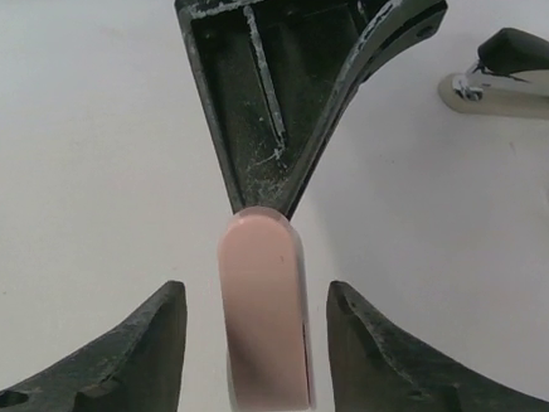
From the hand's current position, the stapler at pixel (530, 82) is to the right.
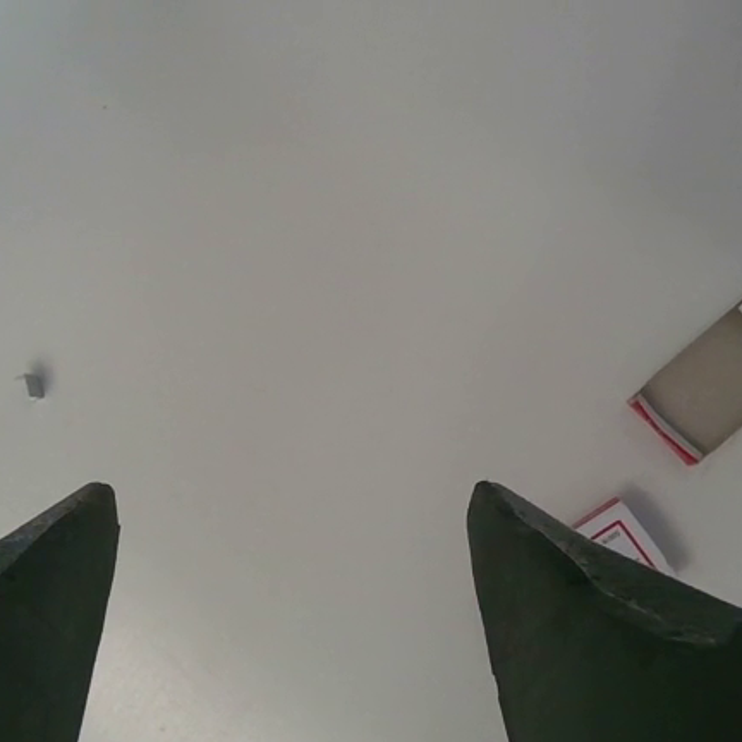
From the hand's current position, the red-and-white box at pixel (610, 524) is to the right.
